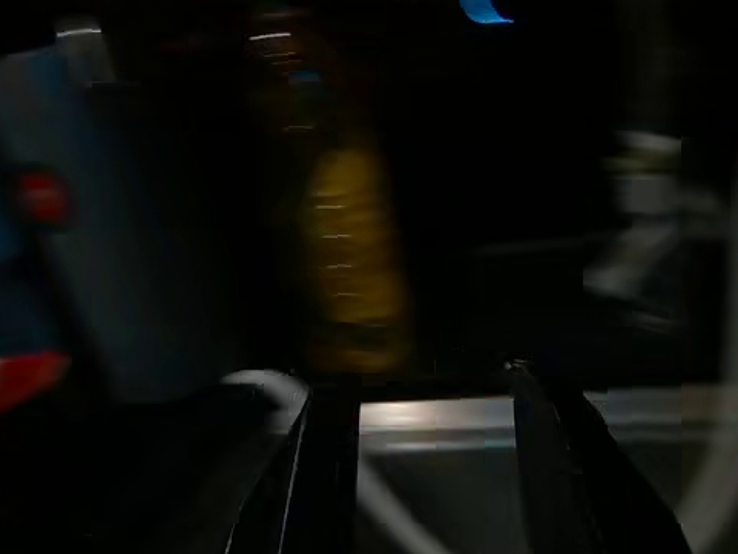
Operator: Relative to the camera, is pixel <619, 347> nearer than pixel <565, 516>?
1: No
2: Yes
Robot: 1
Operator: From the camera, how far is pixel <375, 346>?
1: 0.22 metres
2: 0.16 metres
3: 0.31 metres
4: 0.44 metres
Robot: 4
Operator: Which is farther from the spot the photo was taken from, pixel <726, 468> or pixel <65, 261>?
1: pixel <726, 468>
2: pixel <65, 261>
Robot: 2
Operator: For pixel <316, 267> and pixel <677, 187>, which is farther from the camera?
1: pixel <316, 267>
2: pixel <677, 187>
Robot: 1
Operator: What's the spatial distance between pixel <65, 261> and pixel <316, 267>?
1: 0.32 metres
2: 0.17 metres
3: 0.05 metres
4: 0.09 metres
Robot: 2
